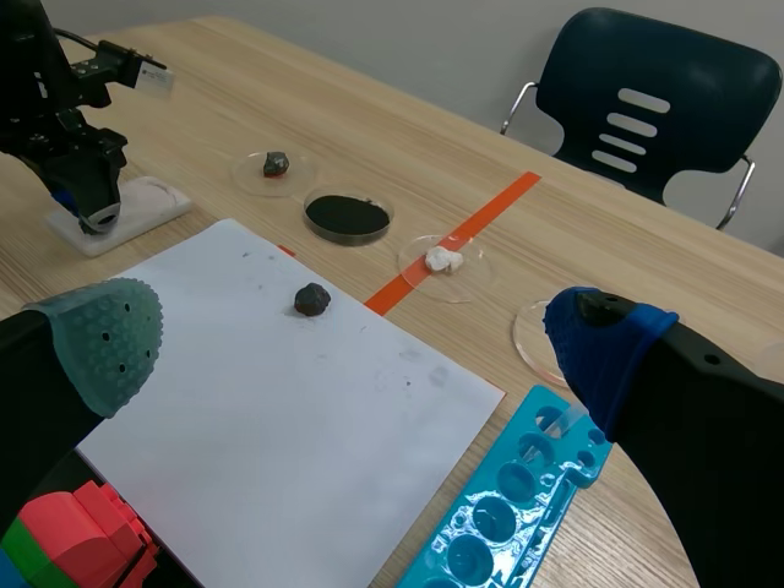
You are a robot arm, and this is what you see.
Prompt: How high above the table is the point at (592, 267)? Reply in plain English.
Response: The point at (592, 267) is 0 mm above the table.

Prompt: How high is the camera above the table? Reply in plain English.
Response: The lens's height over the table is 286 mm.

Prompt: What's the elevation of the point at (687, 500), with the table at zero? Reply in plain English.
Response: Measured up from the table, the point at (687, 500) is at 214 mm.

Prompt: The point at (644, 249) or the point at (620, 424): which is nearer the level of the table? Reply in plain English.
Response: Of the point at (644, 249) and the point at (620, 424), the point at (644, 249) is lower.

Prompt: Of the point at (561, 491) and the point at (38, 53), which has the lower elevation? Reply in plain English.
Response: The one that's lower is the point at (561, 491).

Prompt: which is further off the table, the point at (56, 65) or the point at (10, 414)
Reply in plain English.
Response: Of the point at (56, 65) and the point at (10, 414), the point at (10, 414) is higher.

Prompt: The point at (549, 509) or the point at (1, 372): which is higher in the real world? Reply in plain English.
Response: The one that's higher is the point at (1, 372).

